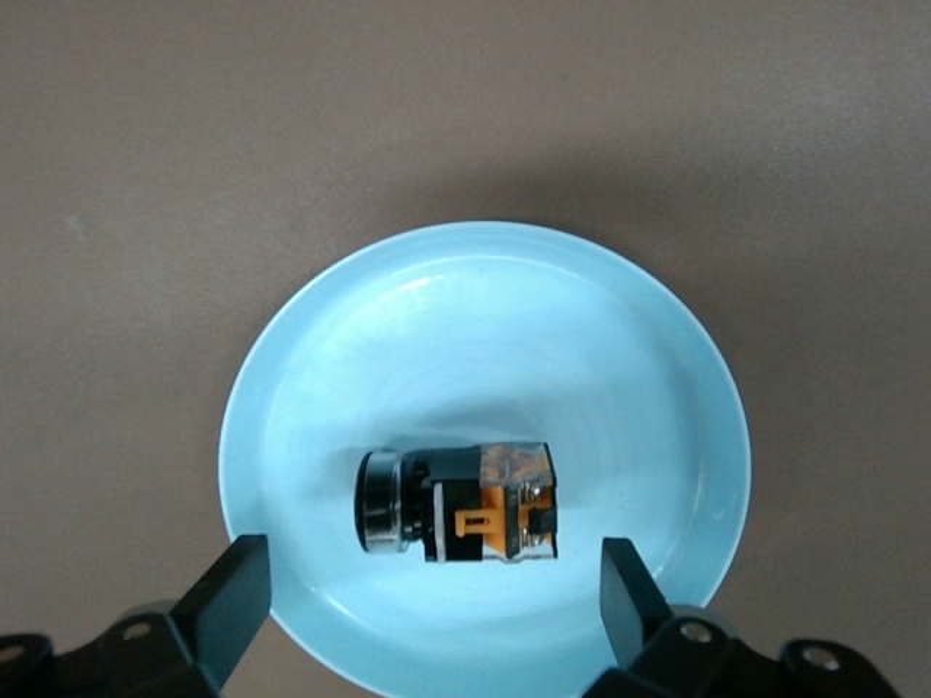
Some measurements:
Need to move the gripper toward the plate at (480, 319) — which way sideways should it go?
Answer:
right
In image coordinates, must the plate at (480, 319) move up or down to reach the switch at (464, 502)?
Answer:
down
